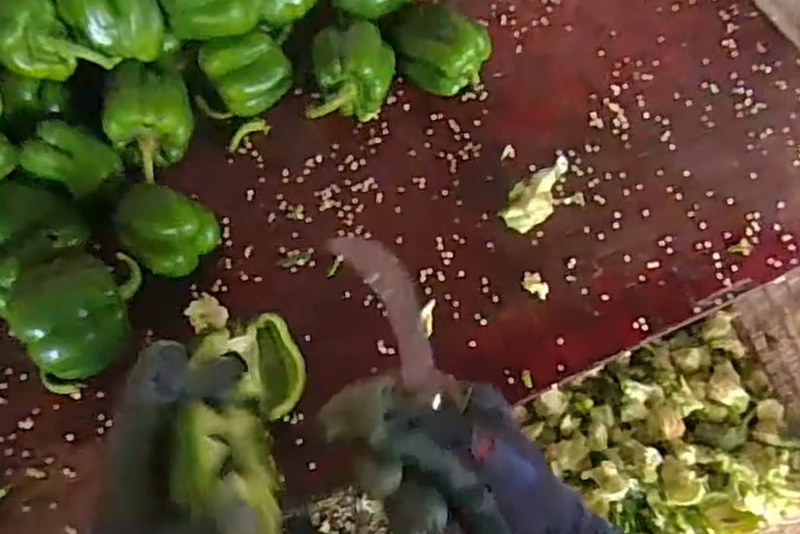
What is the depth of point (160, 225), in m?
0.482
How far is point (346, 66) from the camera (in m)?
0.543
